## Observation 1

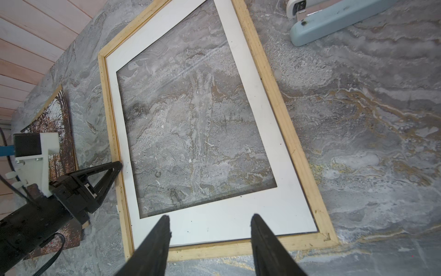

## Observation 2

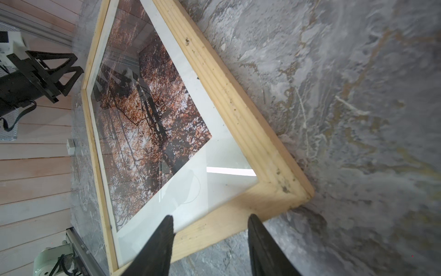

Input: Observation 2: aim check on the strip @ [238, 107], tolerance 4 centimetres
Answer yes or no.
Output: no
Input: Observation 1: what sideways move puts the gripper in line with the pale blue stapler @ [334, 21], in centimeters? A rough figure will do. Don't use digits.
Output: fourteen centimetres to the right
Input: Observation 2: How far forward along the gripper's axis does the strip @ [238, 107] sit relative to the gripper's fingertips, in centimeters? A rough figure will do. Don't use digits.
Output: five centimetres
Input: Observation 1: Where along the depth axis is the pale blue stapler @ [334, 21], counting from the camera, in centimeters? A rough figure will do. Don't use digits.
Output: seventeen centimetres
